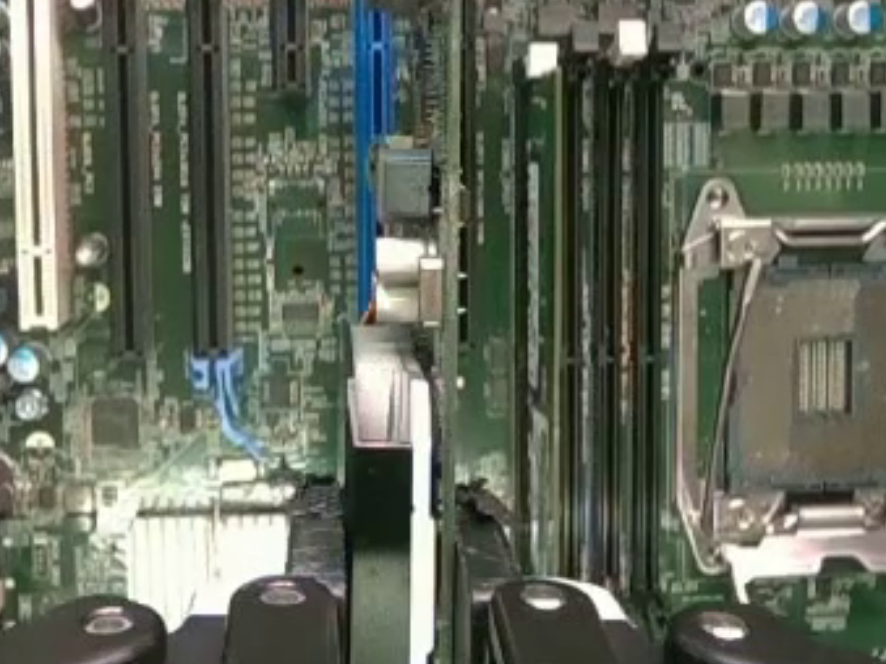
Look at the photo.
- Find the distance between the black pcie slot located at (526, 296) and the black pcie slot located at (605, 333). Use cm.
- ~2.3 cm.
